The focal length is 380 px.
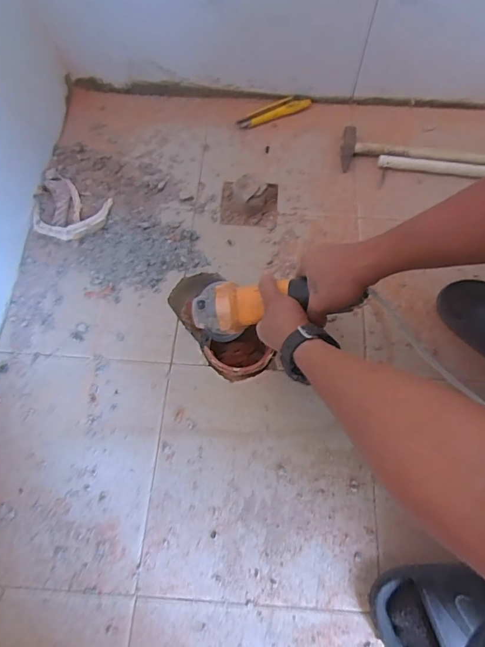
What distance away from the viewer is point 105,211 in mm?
708

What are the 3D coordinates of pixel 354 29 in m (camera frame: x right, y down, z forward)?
(0.208, -0.543, 0.724)

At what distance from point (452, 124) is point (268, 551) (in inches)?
35.31

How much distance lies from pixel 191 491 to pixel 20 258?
19.65 inches

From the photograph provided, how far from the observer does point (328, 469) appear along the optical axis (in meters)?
0.520

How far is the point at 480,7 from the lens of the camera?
687mm

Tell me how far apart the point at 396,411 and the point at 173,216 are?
57.1 cm

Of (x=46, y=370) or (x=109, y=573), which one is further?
(x=46, y=370)

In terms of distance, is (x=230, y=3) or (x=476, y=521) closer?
(x=476, y=521)

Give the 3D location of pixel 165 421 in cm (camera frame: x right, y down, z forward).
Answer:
(-11.1, 14.3, 55.6)

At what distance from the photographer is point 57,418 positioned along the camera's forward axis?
0.559 m

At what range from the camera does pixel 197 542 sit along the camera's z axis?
0.490 metres

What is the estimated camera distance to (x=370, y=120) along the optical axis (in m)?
0.821

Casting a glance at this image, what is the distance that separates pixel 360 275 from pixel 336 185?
0.407m

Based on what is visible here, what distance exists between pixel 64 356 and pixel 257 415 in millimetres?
313

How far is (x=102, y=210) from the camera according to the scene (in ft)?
2.314

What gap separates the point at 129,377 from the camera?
587 millimetres

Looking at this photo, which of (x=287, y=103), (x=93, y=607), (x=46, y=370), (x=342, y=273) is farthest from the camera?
(x=287, y=103)

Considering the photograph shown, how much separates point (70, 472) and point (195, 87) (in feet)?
2.658

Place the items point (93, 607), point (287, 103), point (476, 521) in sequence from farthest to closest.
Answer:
point (287, 103)
point (93, 607)
point (476, 521)

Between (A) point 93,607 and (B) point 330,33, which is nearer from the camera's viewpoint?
(A) point 93,607

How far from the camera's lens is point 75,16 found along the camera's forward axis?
0.750 meters

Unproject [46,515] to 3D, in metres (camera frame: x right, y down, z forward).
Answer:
(-0.259, 0.254, 0.508)
